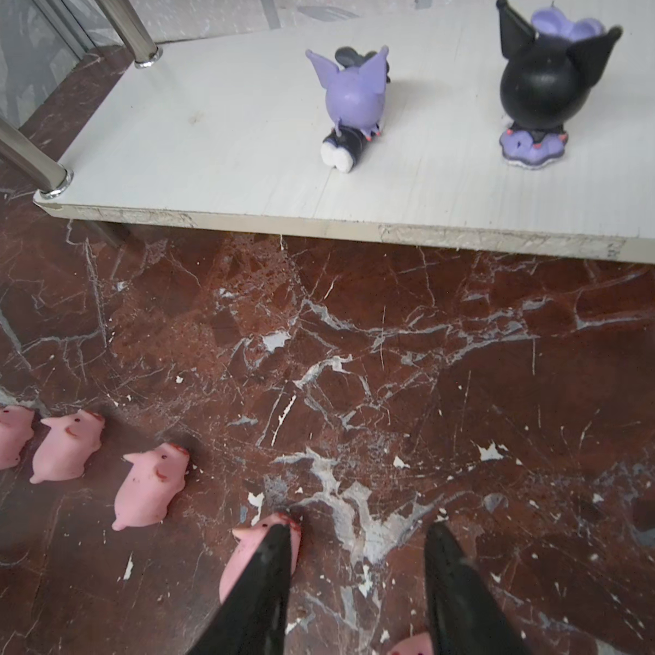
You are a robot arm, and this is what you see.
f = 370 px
Is the separation between the endmost pig at (153,483) and the tool tip below 0.4 metres? Format: JSON
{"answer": true}

my fingertips and the black figurine at (557,51): how far apart, in m? Round it. Format: JSON
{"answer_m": 0.19}

Compute the x-y correction (gripper frame, no approach) needed to point the gripper at the purple figurine at (353,87). In m, please. Round it. Format: JSON Use signs: + is right and up.
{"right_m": 0.00, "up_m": 0.11}

Say the depth of the purple figurine at (353,87). In m, please. Round it. Format: JSON
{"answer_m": 0.21}

